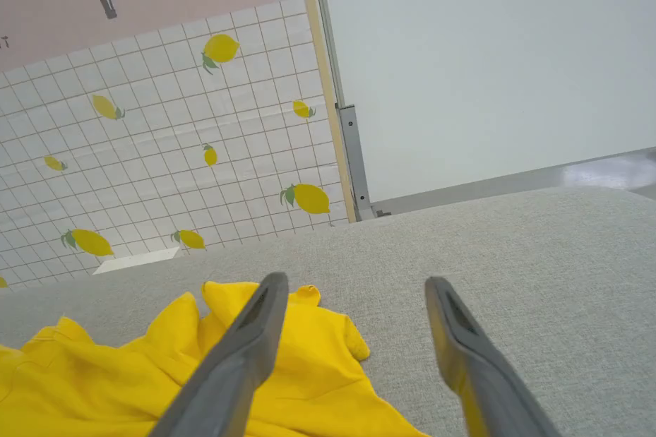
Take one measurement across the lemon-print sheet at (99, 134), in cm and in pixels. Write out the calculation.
True size ≈ 47.5 cm
Opposite edges: (81, 49), (125, 255)
Apparent size = sqrt((125 - 81)^2 + (255 - 49)^2) = 211 px
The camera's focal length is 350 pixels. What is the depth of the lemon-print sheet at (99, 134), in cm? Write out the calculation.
Distance = focal length * true size / apparent size = 350 * 47.5 / 211 = 78.8 cm
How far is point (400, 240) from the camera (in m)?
0.33
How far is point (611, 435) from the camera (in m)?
0.16
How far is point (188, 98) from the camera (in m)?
0.72
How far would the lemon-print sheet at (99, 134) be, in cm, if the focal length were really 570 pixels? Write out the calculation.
Distance = focal length * true size / apparent size = 570 * 47.5 / 211 = 128.3 cm
